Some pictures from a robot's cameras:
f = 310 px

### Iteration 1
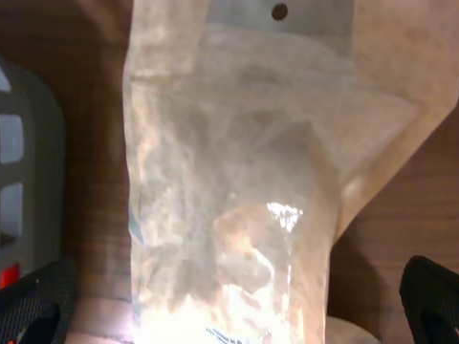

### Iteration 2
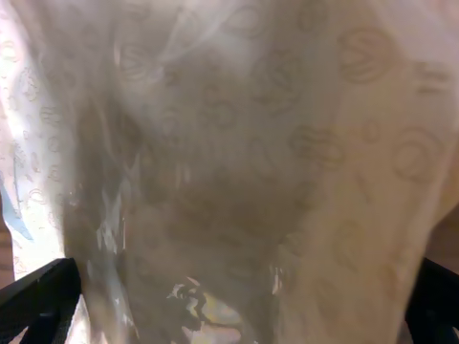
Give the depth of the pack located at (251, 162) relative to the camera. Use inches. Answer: 3.5 inches.
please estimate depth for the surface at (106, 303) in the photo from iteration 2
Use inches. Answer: 3.9 inches.
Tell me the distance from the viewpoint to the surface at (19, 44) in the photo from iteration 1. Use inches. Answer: 7.1 inches.
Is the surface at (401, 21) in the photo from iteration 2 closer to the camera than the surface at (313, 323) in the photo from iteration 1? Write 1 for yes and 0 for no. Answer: 1
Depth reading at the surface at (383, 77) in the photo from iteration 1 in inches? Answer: 5.5 inches.
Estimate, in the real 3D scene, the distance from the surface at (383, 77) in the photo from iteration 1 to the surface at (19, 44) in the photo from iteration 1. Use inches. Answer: 7.8 inches.
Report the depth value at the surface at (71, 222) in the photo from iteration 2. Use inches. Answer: 3.9 inches.
